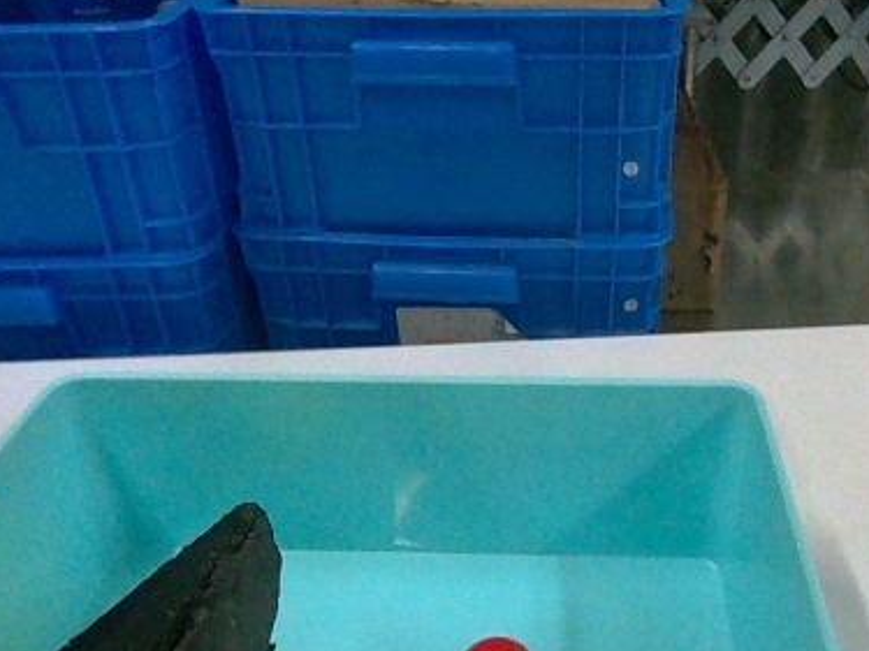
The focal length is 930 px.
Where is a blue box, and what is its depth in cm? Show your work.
Location: (385, 121)
Opposite edges: (235, 128), (677, 76)
Size in the image = √((677 − 235)² + (128 − 76)²) = 445 px
Physical size ≈ 29.7 cm
Distance = focal length × physical size / size in the image = 930 × 29.7 / 445 = 62.1 cm
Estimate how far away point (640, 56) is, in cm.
59.0
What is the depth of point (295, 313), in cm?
69.7
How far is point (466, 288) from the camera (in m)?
0.662
